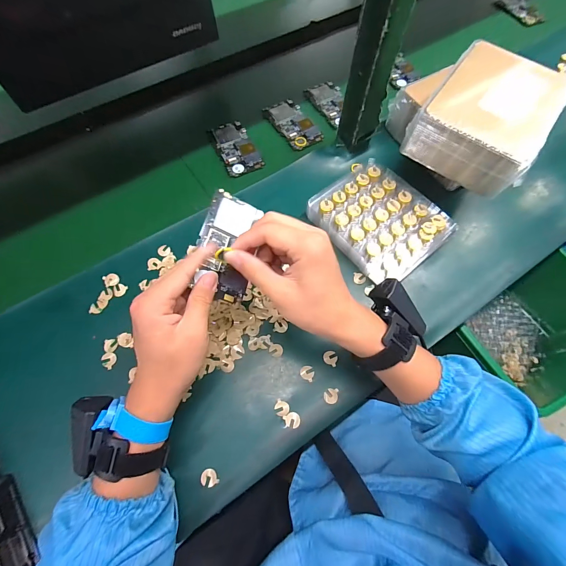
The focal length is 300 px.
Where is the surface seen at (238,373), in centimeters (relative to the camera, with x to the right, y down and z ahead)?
(-5.7, 11.6, 38.8)

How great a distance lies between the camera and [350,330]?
0.939ft

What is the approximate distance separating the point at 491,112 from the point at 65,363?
2.038ft

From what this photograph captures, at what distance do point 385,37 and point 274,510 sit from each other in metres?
0.676

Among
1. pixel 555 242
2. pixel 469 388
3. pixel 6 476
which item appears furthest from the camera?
pixel 555 242

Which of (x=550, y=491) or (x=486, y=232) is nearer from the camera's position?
(x=550, y=491)

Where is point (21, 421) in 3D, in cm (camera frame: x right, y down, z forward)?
(-31.5, 16.7, 36.4)

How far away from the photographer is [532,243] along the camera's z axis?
0.477m

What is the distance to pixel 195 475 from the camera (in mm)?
343

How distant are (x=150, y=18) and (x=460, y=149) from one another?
1.909 feet

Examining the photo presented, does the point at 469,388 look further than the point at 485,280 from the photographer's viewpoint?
No

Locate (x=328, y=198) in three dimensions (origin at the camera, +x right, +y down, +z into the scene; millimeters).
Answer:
(67, -126, 453)

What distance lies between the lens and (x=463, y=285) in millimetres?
435

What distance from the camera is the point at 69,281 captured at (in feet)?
1.377

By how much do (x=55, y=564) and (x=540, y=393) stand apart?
2.844 ft

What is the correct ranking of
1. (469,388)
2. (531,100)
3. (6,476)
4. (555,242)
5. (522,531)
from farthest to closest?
(555,242)
(531,100)
(6,476)
(469,388)
(522,531)

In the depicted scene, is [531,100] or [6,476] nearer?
[6,476]

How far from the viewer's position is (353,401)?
37.3cm

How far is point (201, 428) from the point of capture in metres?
0.363

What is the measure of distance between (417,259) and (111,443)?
416 mm

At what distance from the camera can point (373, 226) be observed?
1.432 ft

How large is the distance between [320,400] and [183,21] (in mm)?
698

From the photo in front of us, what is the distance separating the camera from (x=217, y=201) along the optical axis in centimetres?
34.8
